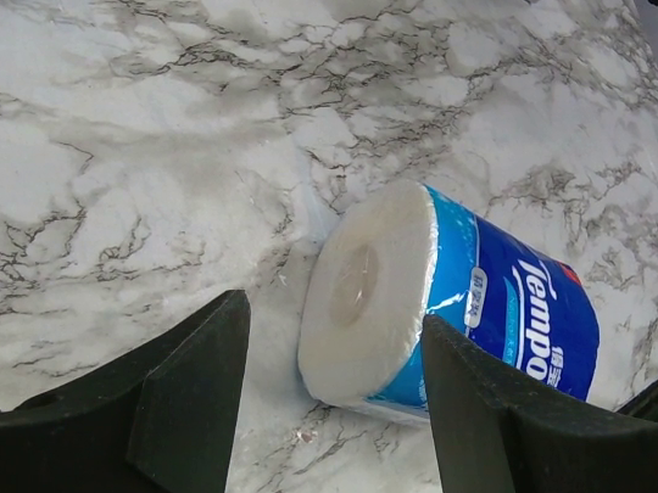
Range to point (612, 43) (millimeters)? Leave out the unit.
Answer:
564
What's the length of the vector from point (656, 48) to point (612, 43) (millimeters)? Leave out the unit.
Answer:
128
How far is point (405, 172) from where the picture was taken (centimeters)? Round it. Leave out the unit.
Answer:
33
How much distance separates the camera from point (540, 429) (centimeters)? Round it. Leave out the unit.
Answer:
6
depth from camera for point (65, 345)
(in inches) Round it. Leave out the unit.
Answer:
8
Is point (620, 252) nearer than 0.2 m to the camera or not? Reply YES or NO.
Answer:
NO
